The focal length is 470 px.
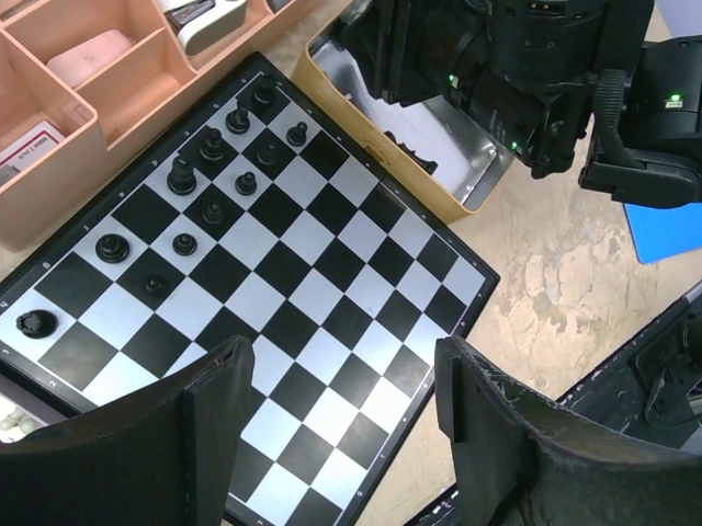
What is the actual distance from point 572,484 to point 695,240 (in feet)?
2.077

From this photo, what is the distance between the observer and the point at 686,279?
53.7 centimetres

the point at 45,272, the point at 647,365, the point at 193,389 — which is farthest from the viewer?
the point at 647,365

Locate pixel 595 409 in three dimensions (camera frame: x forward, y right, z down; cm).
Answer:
(45.1, 24.1, 14.5)

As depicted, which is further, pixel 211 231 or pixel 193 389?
pixel 211 231

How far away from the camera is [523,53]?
0.210 m

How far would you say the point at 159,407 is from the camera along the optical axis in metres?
0.087

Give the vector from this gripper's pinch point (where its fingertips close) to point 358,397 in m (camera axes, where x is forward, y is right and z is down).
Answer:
(0.208, 0.006, 0.075)

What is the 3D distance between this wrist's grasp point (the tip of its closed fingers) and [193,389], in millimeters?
59

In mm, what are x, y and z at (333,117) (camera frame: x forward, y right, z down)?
(385, -13, -118)

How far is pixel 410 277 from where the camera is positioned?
0.390m

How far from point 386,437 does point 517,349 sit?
6.26 inches

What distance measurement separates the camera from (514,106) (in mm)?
252

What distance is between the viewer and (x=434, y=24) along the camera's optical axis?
0.934 feet

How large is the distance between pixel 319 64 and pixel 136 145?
6.72 inches

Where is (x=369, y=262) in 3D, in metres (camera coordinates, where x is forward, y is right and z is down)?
(0.378, 0.015, 0.000)

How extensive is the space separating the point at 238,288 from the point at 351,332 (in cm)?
9.1

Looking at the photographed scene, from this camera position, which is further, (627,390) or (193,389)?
(627,390)

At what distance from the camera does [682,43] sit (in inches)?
9.00

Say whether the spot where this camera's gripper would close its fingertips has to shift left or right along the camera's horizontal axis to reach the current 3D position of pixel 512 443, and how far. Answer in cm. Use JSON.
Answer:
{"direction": "right", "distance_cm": 2.8}

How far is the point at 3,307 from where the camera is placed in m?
0.288

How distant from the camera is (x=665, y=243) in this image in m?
0.531

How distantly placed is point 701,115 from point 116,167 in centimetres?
34.2

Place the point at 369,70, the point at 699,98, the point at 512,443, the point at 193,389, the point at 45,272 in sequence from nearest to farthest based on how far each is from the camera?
the point at 512,443
the point at 193,389
the point at 699,98
the point at 45,272
the point at 369,70

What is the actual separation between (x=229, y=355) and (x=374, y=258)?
26.3 centimetres

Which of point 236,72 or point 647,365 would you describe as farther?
point 647,365

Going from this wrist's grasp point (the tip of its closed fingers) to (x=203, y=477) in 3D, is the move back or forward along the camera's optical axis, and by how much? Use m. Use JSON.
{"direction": "back", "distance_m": 0.044}
